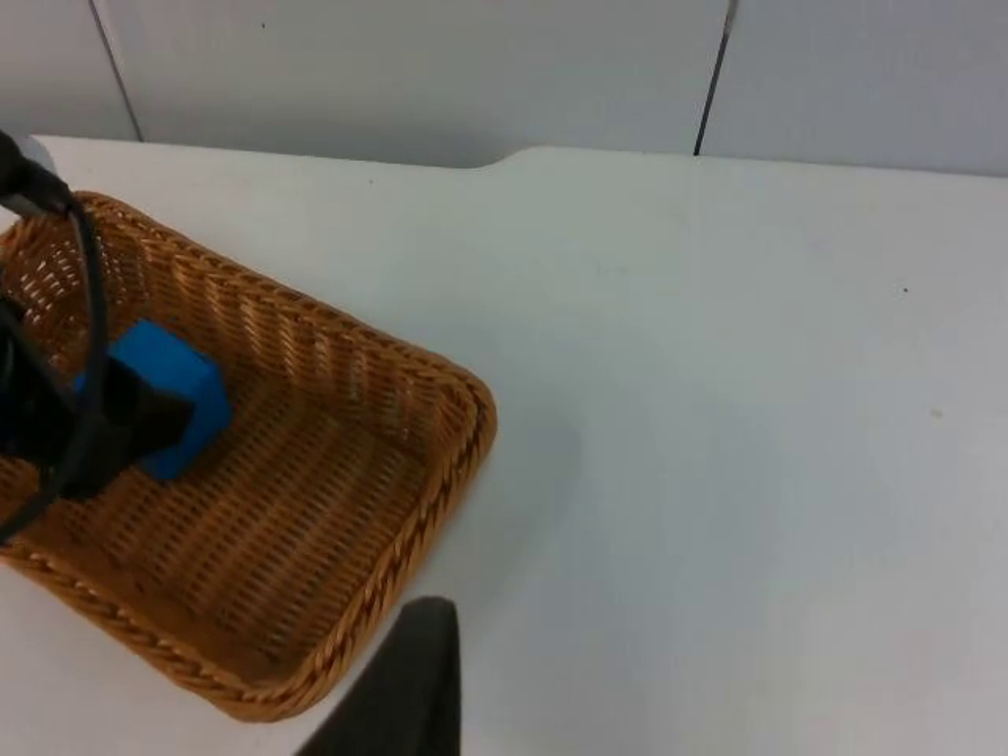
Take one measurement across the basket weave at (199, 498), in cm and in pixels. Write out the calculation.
True size ≈ 19.5 cm
Endpoints: (129, 644), (298, 294)
Size in pixels = √((298 - 129)² + (644 - 294)²) = 389 px
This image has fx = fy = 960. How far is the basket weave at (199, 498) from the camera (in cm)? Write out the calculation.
Depth = focal length · true size / size in pixels = 960 · 19.5 / 389 = 48.1 cm
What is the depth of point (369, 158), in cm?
70.9
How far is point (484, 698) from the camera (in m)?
0.46
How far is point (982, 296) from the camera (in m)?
0.62
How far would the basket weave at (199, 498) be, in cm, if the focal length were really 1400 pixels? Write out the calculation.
Depth = focal length · true size / size in pixels = 1400 · 19.5 / 389 = 70.2 cm
